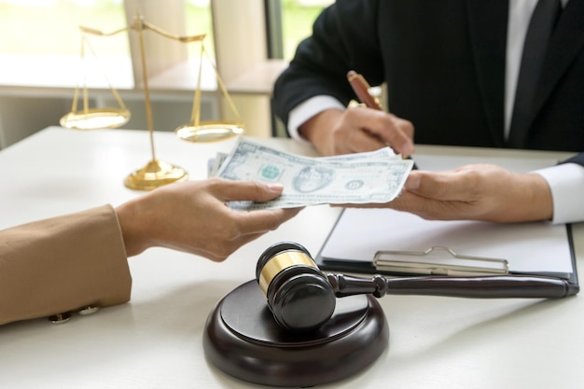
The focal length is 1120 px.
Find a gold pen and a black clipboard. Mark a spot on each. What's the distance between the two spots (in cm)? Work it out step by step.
Gold pen: at (365, 94), depth ≈ 110.6 cm
Black clipboard: at (424, 250), depth ≈ 90.8 cm
Offset in the image plane ≈ 14.9 cm
Depth offset = 110.6 - 90.8 = 19.8 cm
Distance = √(offset in the image plane² + depth offset²) = √(14.9² + 19.8²) = 24.8 cm
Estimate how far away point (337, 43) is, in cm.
131.2
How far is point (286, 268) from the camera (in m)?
0.76
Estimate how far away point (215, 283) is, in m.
0.89
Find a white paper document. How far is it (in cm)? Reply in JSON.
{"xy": [452, 236], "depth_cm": 93.5}
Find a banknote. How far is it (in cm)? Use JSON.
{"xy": [315, 175], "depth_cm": 96.0}
